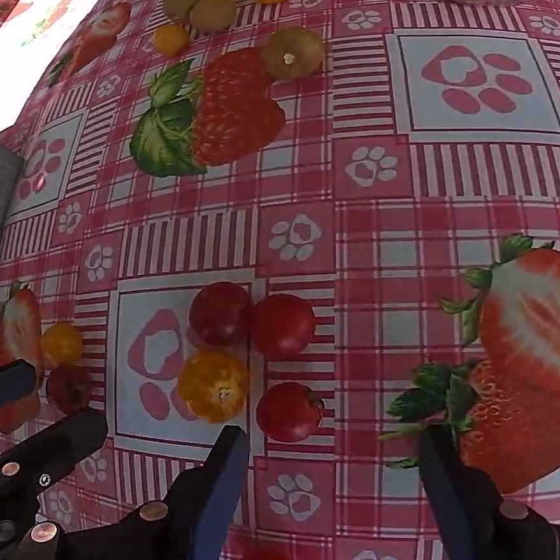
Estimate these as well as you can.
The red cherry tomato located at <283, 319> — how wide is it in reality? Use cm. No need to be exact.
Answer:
2 centimeters.
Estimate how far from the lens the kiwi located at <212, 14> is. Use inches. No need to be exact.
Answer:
6 inches.
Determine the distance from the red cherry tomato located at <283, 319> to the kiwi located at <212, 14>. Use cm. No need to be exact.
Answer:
18 centimeters.
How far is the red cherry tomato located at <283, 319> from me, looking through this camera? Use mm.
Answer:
122 millimeters.
